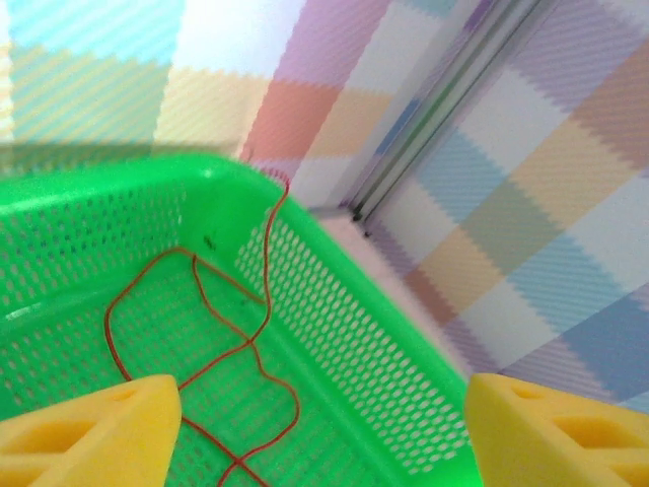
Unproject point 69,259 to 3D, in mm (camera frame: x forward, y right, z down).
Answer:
(276, -174, 10)

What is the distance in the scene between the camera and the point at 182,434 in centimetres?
27.0

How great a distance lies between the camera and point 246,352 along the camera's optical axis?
33.4cm

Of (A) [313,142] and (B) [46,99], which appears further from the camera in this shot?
(A) [313,142]

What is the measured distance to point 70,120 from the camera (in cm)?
25.4

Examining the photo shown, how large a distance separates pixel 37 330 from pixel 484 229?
0.469m

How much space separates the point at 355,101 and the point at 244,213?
169mm

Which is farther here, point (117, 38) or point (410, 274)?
point (410, 274)

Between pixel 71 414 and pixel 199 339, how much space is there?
259mm

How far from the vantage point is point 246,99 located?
327mm

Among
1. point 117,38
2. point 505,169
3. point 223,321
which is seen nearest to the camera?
point 117,38

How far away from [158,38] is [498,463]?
0.275m

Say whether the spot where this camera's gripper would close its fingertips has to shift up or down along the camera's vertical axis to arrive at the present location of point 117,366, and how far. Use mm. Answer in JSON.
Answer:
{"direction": "down", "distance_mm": 51}

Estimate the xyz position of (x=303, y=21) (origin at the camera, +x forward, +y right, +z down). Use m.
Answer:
(0.298, -0.011, -0.168)

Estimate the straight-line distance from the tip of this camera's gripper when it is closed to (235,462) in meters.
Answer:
0.220

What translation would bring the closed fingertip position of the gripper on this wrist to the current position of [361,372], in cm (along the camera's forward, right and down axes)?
(23.6, 3.5, 7.1)

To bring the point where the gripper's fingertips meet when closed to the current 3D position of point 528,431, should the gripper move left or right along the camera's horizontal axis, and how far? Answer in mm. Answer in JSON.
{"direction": "right", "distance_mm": 35}

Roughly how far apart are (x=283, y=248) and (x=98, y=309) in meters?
0.151

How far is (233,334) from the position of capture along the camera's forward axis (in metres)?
0.340

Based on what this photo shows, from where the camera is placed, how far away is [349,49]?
348mm

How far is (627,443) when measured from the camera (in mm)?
64

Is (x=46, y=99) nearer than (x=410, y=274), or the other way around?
(x=46, y=99)

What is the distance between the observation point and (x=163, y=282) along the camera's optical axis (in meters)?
0.341

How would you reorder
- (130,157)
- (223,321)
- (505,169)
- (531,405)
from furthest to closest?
(505,169) → (223,321) → (130,157) → (531,405)

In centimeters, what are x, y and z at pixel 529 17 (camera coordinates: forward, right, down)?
(41.3, 22.1, -23.8)

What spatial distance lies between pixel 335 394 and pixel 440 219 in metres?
0.296

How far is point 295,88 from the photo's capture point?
348 mm
